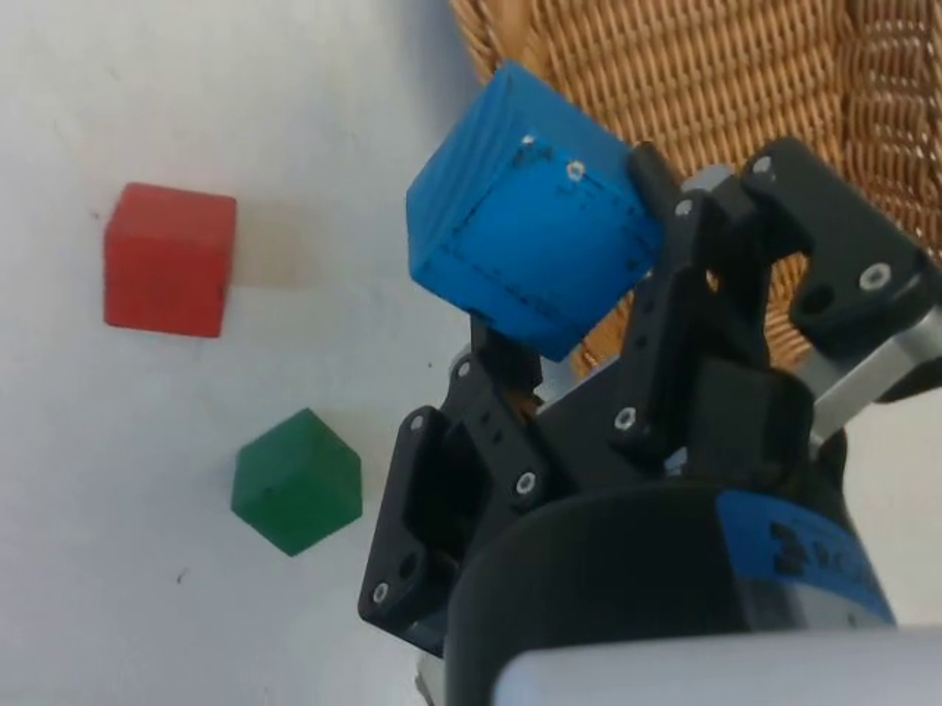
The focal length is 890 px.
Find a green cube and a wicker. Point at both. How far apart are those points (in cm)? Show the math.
Green cube: pixel (296, 489), depth ≈ 46.4 cm
Wicker: pixel (708, 80), depth ≈ 40.2 cm
Offset across the image ≈ 27.4 cm
Depth offset = 46.4 − 40.2 = 6.2 cm
Straight-line distance = √(offset across the image² + depth offset²) = √(27.4² + 6.2²) = 28.1 cm
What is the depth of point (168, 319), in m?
0.399
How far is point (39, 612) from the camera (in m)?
0.564
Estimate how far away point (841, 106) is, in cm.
41.9
